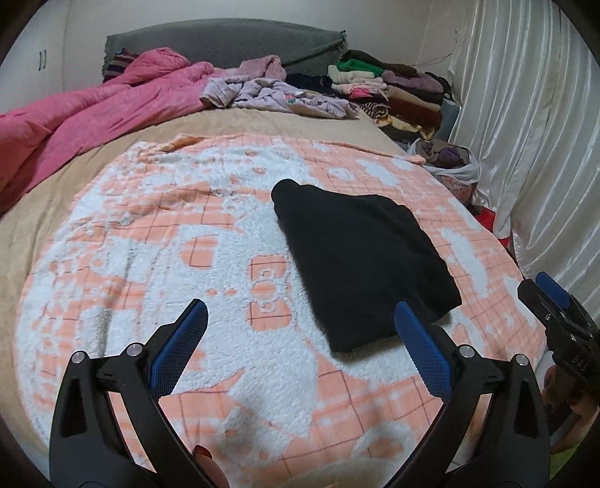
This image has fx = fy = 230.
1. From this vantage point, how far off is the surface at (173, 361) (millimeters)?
70 millimeters from the camera.
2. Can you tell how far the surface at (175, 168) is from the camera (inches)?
I'd say 15.9 inches.
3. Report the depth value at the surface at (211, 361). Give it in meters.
About 0.185 meters.
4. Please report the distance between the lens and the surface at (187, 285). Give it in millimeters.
240 millimeters or so.
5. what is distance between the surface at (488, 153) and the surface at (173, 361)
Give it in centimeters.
About 188.9 centimeters, straight-line.
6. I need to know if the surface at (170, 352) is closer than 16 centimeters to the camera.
Yep
